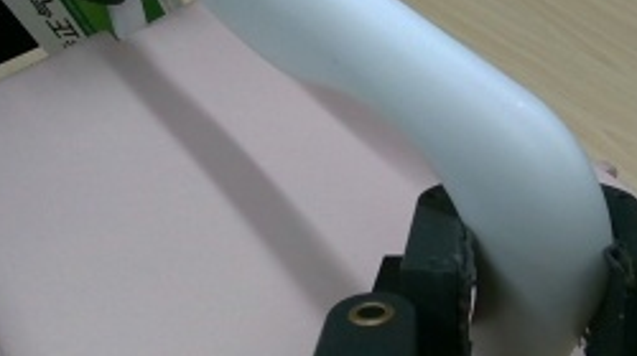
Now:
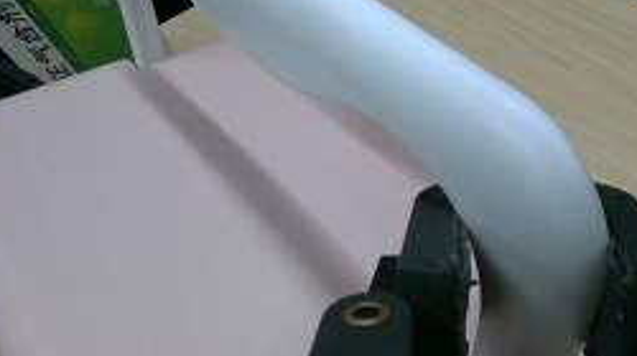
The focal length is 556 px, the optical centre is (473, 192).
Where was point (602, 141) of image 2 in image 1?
out of view
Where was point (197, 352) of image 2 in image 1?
out of view
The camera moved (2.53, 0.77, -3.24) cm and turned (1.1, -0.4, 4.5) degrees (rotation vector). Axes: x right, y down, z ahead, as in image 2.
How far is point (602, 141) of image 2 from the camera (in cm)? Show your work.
Same point in image 1: out of view, so can't triangulate
Depth ≈ 38.9 cm
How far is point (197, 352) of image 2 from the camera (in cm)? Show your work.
Same point in image 1: out of view, so can't triangulate
Depth ≈ 15.9 cm
